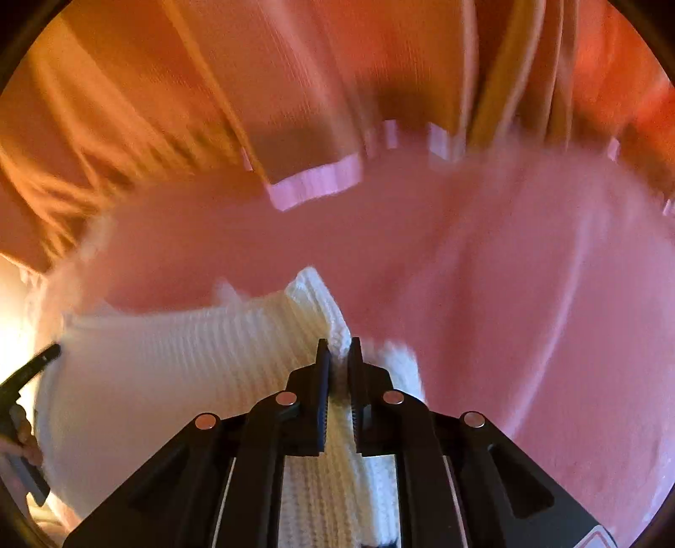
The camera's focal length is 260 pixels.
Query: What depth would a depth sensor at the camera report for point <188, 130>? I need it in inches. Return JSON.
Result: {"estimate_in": 9.2}
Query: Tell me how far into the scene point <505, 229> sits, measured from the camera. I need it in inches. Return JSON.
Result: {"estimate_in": 6.9}
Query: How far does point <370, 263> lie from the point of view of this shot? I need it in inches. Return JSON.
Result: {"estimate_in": 7.5}
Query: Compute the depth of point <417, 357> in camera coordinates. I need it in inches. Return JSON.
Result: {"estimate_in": 5.9}
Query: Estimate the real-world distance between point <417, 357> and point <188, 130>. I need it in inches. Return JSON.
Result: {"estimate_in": 13.0}
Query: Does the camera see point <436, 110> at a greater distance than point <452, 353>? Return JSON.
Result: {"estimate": true}
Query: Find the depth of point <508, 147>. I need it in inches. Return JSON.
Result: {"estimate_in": 8.5}
